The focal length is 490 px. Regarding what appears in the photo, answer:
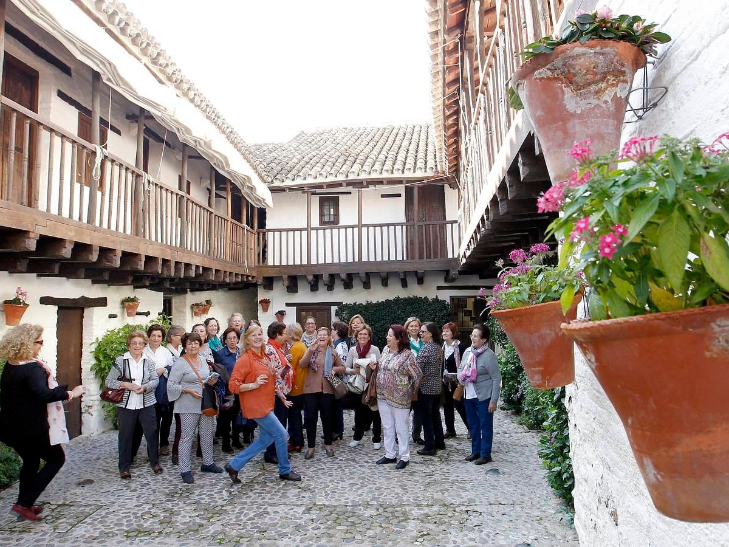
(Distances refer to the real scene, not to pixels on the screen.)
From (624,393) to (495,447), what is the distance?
5.84m

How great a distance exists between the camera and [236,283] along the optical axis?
12.4 meters

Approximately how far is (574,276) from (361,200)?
1178cm

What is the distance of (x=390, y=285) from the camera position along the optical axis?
1321 centimetres

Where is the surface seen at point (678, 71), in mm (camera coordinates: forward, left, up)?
(1689, -1103, 708)

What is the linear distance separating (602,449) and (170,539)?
338 cm

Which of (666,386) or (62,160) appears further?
(62,160)

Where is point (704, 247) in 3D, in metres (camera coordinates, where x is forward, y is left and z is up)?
(0.92, -0.65, 0.05)

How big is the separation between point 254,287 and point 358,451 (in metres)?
9.05

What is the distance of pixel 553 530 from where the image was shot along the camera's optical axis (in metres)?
3.89

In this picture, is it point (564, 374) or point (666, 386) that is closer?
point (666, 386)

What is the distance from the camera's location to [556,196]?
43.9 inches

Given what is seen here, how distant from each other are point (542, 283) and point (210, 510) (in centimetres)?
393

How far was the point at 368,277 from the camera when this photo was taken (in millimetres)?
12729

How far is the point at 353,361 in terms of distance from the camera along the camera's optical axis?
642 cm

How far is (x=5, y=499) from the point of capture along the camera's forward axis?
16.3ft

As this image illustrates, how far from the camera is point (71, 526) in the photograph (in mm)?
4284

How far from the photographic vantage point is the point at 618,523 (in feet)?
7.57

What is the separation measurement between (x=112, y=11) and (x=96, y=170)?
1.84 metres

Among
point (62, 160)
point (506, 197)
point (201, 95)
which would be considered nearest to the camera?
point (506, 197)

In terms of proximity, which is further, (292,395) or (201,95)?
(201,95)

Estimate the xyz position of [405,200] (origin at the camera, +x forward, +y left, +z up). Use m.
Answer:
(13.57, -1.14, 2.01)

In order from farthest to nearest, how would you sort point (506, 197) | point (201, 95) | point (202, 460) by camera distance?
point (201, 95) > point (202, 460) > point (506, 197)
